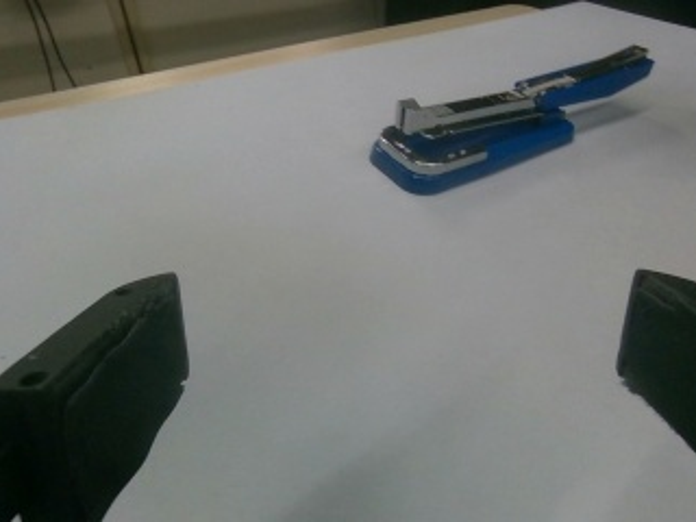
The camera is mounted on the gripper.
Q1. In three-dimensional space, how far apart are the point at (483, 90) and the point at (499, 81)? Measure in cm. Number only.
A1. 2.6

Q2. In three-dimensional space, how far apart are the point at (599, 431) and the point at (359, 355)? Measure in cm. Number only.
A2. 8.7

Q3. In three-dimensional space, how far apart are the point at (231, 479) and the point at (496, 462)? Measure in cm. Number only.
A3. 8.4

Q4. Tell me which of the point at (599, 431) and the point at (499, 81) is more distant from the lens.
A4. point at (499, 81)

